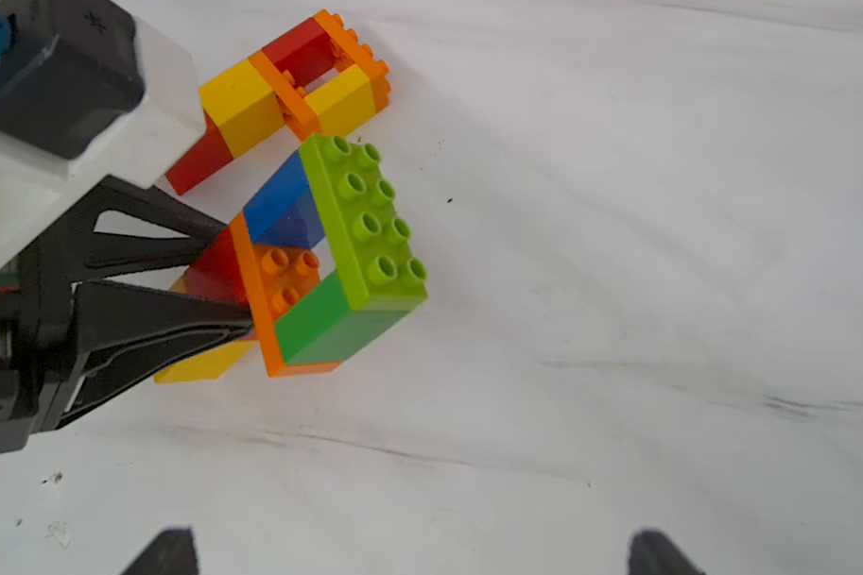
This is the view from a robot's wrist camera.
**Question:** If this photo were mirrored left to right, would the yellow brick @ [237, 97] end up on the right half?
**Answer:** yes

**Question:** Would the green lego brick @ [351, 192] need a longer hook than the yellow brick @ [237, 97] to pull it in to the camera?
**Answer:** no

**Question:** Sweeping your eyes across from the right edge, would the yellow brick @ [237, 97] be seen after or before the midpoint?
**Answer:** after

